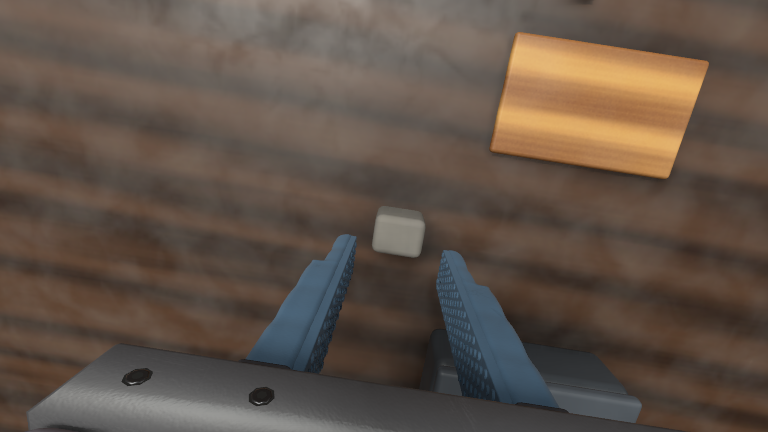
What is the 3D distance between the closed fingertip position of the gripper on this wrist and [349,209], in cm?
7.6

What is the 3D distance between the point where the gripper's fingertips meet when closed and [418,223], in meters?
0.037

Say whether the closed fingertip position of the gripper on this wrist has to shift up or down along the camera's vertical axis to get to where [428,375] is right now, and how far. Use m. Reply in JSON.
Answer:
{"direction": "down", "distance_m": 0.094}

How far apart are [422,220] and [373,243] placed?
3.7 centimetres

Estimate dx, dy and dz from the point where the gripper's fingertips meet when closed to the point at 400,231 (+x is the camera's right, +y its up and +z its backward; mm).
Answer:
(3, 17, -25)

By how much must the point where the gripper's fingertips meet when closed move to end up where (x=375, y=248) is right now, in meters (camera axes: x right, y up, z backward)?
(-0.014, 0.005, -0.030)

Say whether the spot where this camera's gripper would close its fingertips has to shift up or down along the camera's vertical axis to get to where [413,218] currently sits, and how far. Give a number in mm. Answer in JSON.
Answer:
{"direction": "up", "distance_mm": 26}

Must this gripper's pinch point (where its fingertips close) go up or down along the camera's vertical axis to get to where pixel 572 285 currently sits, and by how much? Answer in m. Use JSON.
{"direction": "down", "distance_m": 0.028}

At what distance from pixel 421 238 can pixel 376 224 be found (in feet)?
0.105

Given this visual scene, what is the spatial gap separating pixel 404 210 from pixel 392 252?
0.035 m

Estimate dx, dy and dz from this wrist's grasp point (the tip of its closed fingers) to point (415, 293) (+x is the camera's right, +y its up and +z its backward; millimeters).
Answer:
(18, -36, -74)

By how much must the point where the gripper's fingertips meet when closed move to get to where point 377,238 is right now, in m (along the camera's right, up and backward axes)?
(-0.012, 0.012, -0.028)

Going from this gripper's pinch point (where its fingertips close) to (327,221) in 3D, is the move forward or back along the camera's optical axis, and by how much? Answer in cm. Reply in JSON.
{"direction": "forward", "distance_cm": 6.2}

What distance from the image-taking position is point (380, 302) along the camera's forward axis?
28.4 cm

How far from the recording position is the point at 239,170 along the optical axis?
262 mm

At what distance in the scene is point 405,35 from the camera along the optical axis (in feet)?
0.769

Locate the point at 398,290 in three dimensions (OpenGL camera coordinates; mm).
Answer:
(12, -61, -280)

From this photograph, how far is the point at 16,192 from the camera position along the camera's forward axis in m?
0.274

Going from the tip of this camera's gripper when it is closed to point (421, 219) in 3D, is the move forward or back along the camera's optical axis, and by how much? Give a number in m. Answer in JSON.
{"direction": "forward", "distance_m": 0.030}

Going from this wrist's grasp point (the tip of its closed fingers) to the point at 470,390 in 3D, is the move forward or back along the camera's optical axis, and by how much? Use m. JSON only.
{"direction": "back", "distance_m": 0.094}
